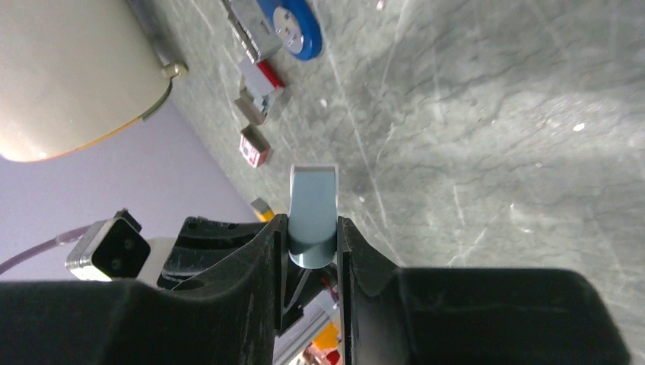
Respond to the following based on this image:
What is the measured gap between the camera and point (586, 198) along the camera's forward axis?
5.11 inches

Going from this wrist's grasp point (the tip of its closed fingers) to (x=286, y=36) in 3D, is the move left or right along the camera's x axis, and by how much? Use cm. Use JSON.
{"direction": "left", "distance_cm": 2.1}

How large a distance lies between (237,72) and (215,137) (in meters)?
0.318

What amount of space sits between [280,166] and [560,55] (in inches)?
13.59

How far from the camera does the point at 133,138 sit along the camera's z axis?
742 mm

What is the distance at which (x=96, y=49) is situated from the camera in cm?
37.1

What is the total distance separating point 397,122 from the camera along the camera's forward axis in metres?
0.191

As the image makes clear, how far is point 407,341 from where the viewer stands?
0.108 ft

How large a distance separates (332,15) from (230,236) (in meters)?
0.174

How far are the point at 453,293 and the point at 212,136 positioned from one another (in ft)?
2.195

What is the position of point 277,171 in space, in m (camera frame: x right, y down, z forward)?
(-0.069, -0.013, 0.445)

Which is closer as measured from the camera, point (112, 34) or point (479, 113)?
point (479, 113)

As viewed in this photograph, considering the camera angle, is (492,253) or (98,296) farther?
(492,253)

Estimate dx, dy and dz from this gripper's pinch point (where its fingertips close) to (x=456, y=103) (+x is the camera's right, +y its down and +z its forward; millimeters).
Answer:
(65, -54, 2)

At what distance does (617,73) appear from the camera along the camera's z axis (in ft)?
0.323

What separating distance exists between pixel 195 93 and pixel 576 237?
0.538 m

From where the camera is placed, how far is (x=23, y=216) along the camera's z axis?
2.161 feet

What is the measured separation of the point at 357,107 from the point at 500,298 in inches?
7.51

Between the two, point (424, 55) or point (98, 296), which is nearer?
point (98, 296)

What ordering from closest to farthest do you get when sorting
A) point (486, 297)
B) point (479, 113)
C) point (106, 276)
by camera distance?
point (486, 297) → point (479, 113) → point (106, 276)

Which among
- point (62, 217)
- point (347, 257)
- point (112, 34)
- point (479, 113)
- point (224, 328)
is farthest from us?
point (62, 217)

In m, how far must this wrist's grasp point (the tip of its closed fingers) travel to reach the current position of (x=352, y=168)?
0.127

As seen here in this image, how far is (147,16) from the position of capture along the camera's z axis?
470mm

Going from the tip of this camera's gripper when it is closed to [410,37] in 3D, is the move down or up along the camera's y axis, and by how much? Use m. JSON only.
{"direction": "up", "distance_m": 0.083}

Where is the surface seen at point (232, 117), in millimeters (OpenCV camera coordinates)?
(-133, -88, 455)

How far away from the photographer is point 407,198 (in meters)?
0.233

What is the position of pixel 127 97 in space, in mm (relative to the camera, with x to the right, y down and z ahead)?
(-255, -106, 415)
